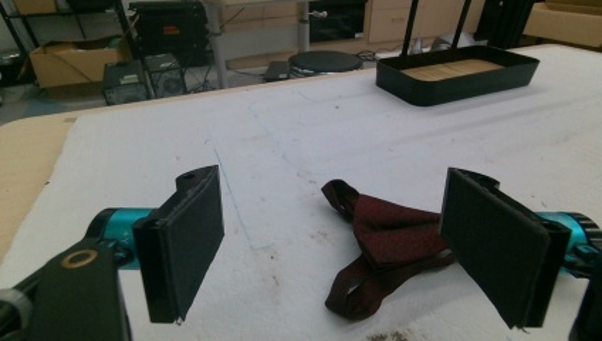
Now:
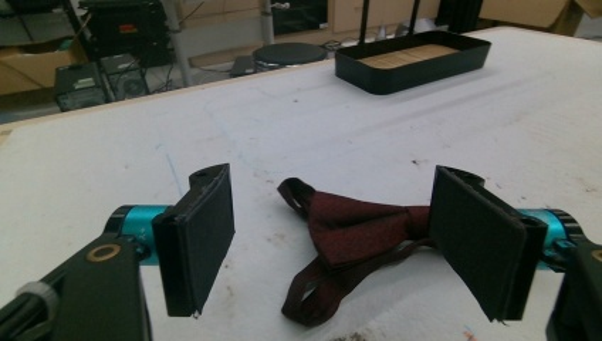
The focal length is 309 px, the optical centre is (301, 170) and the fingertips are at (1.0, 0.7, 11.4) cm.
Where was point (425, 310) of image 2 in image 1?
[466, 317]
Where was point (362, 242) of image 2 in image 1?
[407, 245]
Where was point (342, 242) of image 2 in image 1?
[388, 243]
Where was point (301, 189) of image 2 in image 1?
[345, 191]
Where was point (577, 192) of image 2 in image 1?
out of view
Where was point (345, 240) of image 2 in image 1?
[390, 242]
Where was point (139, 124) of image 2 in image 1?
[189, 119]
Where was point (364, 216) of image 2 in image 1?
[408, 221]
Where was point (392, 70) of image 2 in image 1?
[434, 82]
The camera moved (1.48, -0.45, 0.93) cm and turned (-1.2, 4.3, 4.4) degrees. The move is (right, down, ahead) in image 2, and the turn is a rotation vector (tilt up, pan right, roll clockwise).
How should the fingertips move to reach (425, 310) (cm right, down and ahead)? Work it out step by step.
Same point in image 1: (466, 317)
Lens distortion: small
Without the rotation = (466, 317) rotated by (1.2, -4.3, -4.4) degrees = (446, 292)
Shift in x = 446 - 425 = 21 px
Pixels from centre = 446 - 301 = 145 px
Depth = (focal length * move right - pixels from centre * move ahead) / shift = (309 * 1.48 - 145 * 0.93) / 21 = (457.32 - 134.85) / 21 = 322.47 / 21 = 15.4 cm
Right of the camera = (x - centre x) * depth / focal length = (425 - 301) * 15.4 / 309 = 6.2 cm
Down from the camera = (y - centre y) * depth / focal length = (310 - 170) * 15.4 / 309 = 7.0 cm
From the fingertips = (right, down, depth) - fingertips = (6.2, 7.0, 15.4) - (1.0, 0.7, 11.4) = (5.2, 6.3, 4.0) cm
Between the fingers? no
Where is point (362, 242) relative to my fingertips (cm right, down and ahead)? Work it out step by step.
Same point in image 1: (407, 245)
Lens distortion: small
Without the rotation = (407, 245) rotated by (1.2, -4.3, -4.4) degrees = (386, 229)
Shift in x = 386 - 362 = 24 px
Pixels from centre = 386 - 301 = 85 px
Depth = (focal length * move right - pixels from centre * move ahead) / shift = (309 * 1.48 - 85 * 0.93) / 24 = (457.32 - 79.05) / 24 = 378.27 / 24 = 15.8 cm
Right of the camera = (x - centre x) * depth / focal length = (362 - 301) * 15.8 / 309 = 3.1 cm
Down from the camera = (y - centre y) * depth / focal length = (242 - 170) * 15.8 / 309 = 3.7 cm
From the fingertips = (right, down, depth) - fingertips = (3.1, 3.7, 15.8) - (1.0, 0.7, 11.4) = (2.1, 3.0, 4.4) cm
Between the fingers? no
